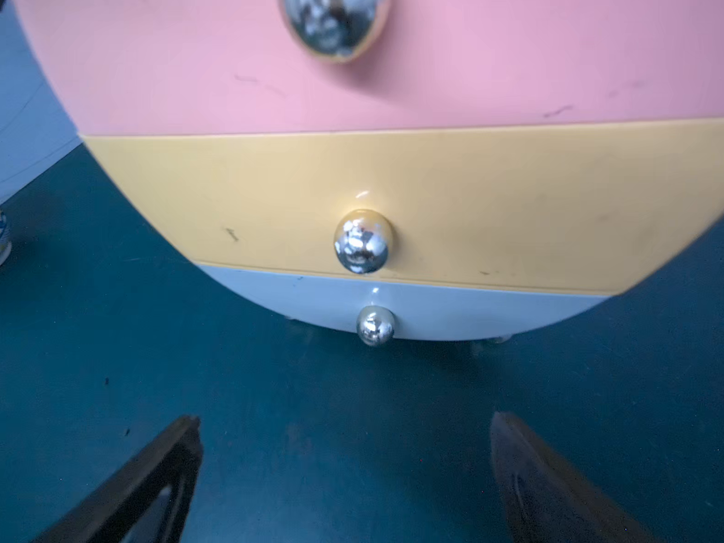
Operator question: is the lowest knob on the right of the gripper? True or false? true
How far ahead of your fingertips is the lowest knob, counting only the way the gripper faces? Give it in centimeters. 5.9 centimetres
